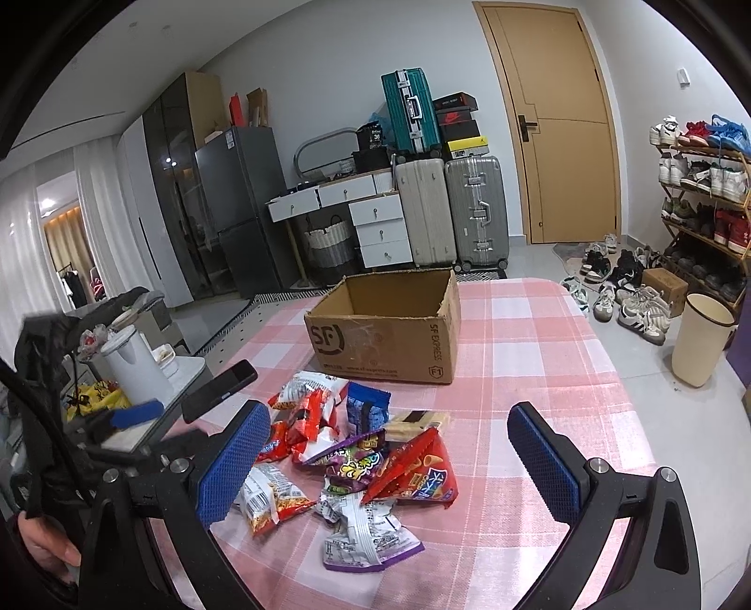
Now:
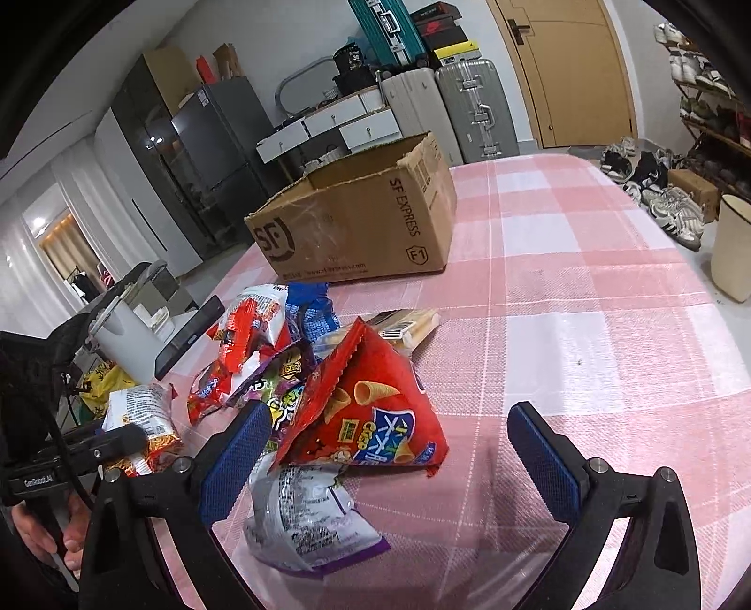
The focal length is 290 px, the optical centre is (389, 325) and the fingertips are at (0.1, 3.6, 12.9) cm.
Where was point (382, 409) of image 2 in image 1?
[434, 468]
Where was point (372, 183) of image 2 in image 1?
[418, 324]
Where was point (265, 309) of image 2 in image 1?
[324, 395]
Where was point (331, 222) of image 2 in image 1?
[380, 341]
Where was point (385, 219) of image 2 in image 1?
[420, 347]
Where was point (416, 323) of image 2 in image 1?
[441, 422]
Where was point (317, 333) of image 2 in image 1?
[377, 422]
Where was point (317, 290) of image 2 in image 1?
[378, 394]
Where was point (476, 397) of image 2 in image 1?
[471, 466]
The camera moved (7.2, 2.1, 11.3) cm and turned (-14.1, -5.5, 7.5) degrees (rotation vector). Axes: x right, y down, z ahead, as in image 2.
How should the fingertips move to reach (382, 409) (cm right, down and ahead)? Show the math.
Same point in image 1: (434, 468)
Lens distortion: too large to triangulate
Depth ≈ 11.5 cm
Right of the camera = (x - centre x) × depth / focal length = (382 - 389) × 11.5 / 290 = -0.3 cm
Down from the camera = (y - centre y) × depth / focal length = (409 - 325) × 11.5 / 290 = 3.3 cm
From the fingertips = (right, down, depth) - fingertips = (-0.3, 3.3, 11.5) - (0.1, 3.6, 12.9) = (-0.4, -0.3, -1.4) cm
Is that point where the fingertips would close? yes
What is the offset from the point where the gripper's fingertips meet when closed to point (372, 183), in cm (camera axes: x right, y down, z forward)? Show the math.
Same point in image 1: (418, 324)
Lens distortion: small
With the camera's turn undone = (418, 324) rotated by (14.1, 5.5, -7.5) degrees = (443, 245)
Shift in x = 443 - 372 = 71 px
Pixels from centre = 443 - 389 = 54 px
Depth = (focal length × move right - pixels from centre × move ahead) / shift = (290 × 7.2 - 54 × 11.3) / 71 = (2088 - 610.2) / 71 = 1477.8 / 71 = 20.8 cm
Right of the camera ≈ -1.3 cm
Down from the camera ≈ -11.2 cm
From the fingertips = (right, down, depth) - fingertips = (-1.3, -11.2, 20.8) - (0.1, 3.6, 12.9) = (-1.4, -14.8, 7.9) cm
Is that point where the fingertips would close? no
